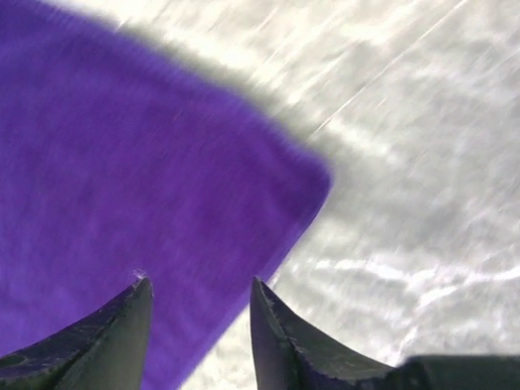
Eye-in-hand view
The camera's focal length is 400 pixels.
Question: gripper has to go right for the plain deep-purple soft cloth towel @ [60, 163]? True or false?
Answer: false

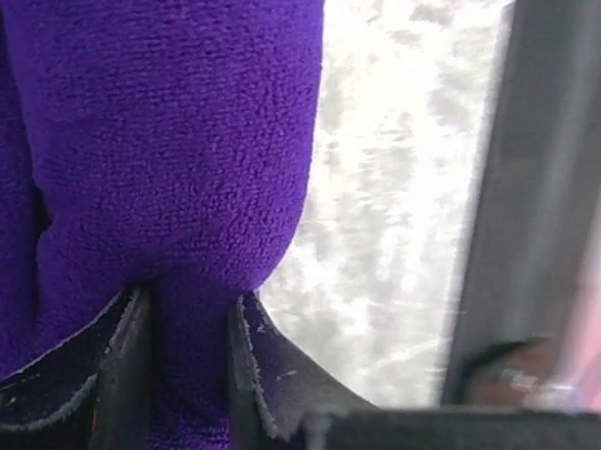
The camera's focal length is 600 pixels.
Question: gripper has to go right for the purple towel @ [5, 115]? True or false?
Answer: false

